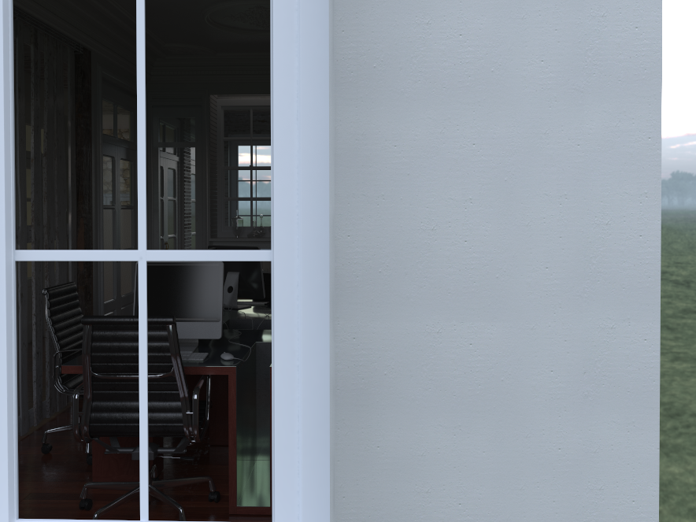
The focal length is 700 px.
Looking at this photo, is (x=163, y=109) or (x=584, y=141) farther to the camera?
(x=163, y=109)

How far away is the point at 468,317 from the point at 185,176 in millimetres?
7439

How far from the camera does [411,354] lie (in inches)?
60.5

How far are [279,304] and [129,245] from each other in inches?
223

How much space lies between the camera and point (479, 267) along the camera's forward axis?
152cm

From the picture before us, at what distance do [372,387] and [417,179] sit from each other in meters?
0.47

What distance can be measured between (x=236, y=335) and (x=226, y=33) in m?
2.89

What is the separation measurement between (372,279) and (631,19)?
79 centimetres

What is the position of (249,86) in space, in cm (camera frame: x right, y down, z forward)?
(-100, -176, 693)

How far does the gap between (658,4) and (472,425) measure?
989 millimetres

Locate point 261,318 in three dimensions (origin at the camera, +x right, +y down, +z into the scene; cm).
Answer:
(-61, 40, 492)

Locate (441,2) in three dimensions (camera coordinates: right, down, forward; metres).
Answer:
(0.20, -0.56, 1.48)

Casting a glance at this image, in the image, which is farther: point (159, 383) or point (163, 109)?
point (163, 109)

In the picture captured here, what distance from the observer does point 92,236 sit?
5.62 meters

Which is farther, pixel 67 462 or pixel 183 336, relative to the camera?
pixel 67 462

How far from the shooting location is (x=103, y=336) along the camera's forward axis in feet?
10.4

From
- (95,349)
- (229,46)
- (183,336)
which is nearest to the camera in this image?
(95,349)

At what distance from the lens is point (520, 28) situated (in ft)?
4.85

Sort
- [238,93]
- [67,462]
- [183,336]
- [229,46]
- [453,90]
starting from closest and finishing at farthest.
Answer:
[453,90] → [183,336] → [67,462] → [229,46] → [238,93]

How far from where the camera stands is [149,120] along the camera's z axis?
6.95 metres

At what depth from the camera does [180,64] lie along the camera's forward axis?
6.82 m

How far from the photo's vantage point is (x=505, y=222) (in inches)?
59.5

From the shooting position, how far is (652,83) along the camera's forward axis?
1.48 metres
